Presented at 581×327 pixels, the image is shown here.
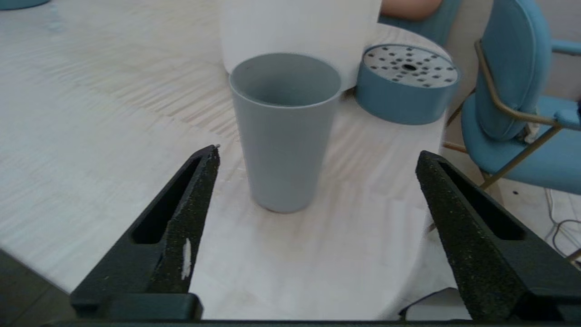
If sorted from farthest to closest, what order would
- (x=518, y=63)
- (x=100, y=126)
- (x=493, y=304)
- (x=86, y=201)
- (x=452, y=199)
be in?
(x=518, y=63) > (x=100, y=126) > (x=86, y=201) > (x=452, y=199) > (x=493, y=304)

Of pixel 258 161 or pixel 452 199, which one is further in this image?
pixel 258 161

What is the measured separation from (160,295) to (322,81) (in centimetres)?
19.3

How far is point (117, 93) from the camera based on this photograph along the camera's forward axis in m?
0.42

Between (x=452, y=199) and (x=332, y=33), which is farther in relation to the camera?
(x=332, y=33)

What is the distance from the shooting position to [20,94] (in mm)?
413

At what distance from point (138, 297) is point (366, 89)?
361mm

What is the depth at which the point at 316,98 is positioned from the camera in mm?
233

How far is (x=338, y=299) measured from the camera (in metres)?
0.21

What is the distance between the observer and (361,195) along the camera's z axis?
28.7 centimetres

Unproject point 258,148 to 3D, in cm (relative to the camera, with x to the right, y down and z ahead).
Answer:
(-2.3, -1.4, 21.4)

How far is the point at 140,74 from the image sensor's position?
45.8 cm

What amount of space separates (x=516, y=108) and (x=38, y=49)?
1047 millimetres

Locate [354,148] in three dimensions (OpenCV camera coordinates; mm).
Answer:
(73, -22, 339)

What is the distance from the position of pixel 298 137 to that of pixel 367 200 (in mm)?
117

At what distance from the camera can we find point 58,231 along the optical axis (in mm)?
246

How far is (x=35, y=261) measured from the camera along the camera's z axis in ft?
0.74

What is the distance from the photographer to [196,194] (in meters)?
0.10

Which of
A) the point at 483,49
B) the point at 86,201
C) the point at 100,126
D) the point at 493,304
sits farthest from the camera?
the point at 483,49

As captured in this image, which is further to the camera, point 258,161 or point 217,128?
point 217,128

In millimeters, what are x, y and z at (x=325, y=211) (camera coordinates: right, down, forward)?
(32, 41, 270)

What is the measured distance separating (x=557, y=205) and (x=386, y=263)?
157.3 centimetres

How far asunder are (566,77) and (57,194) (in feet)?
5.26
